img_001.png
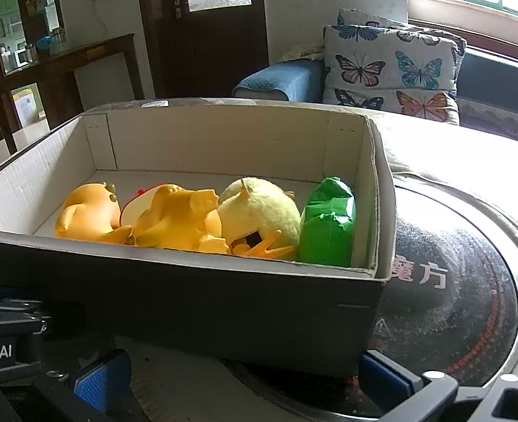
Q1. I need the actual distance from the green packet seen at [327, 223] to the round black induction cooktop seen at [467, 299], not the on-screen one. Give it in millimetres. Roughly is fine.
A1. 123 mm

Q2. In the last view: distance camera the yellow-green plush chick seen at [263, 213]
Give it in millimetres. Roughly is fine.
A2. 179 mm

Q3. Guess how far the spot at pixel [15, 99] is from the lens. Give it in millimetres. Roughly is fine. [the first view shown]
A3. 3301 mm

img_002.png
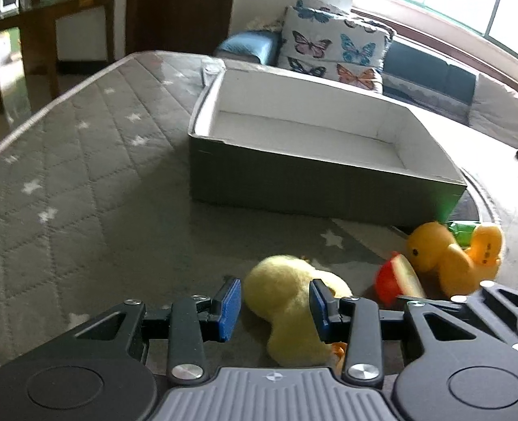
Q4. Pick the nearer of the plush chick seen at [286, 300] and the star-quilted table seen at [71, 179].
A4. the plush chick

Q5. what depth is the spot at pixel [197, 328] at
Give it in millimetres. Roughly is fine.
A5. 83 mm

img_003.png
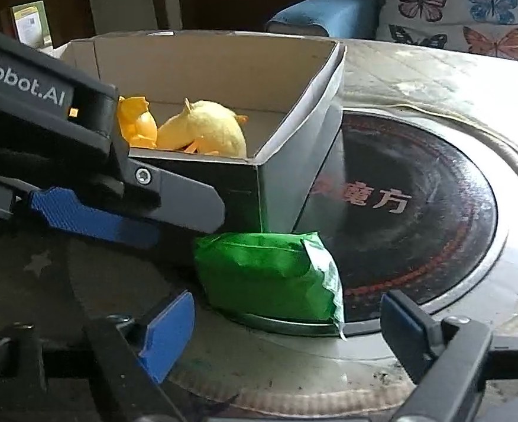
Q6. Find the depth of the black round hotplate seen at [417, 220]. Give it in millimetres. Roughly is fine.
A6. 250 mm

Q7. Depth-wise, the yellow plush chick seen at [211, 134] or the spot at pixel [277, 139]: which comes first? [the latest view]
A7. the spot at pixel [277, 139]

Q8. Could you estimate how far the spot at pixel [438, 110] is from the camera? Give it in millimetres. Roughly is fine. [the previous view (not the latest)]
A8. 1669 mm

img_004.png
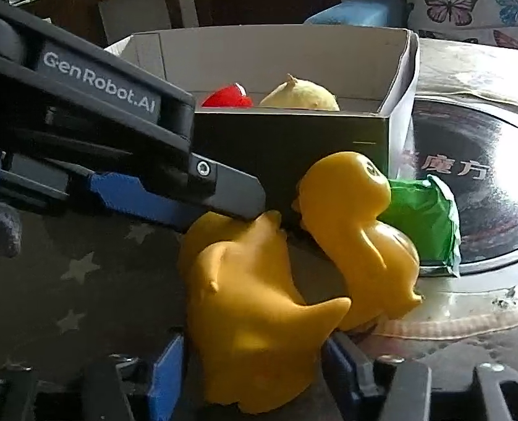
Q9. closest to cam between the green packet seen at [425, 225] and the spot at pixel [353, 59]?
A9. the green packet seen at [425, 225]

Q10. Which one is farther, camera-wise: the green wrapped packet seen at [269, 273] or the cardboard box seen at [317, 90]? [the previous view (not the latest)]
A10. the cardboard box

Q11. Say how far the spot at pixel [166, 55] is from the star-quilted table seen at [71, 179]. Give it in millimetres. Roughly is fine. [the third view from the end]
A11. 464 mm

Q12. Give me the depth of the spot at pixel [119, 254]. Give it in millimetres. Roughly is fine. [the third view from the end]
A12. 224 mm

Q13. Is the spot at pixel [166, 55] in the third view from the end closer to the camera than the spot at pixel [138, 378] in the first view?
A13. no

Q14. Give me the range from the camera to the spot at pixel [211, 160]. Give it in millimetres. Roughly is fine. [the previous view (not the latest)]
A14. 184 mm

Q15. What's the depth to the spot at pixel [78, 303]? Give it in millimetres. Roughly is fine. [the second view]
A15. 186 mm

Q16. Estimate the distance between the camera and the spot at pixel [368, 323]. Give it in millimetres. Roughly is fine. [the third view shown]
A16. 195 mm

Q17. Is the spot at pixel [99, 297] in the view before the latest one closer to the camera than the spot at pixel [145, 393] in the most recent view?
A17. no

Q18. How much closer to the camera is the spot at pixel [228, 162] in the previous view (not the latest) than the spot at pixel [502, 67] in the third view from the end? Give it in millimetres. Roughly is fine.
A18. 1654 mm

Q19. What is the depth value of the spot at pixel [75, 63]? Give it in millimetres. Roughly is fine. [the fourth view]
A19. 102 mm

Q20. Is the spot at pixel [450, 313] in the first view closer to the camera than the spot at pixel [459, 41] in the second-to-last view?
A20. yes

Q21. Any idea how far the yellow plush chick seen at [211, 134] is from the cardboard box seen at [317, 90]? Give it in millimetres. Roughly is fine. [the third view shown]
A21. 65 mm

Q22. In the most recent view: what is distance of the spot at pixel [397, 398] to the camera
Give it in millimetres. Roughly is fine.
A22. 78 mm

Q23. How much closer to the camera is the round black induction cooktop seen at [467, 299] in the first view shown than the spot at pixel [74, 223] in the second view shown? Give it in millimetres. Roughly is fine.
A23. 44 mm

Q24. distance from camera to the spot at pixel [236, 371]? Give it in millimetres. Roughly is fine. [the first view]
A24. 162 mm

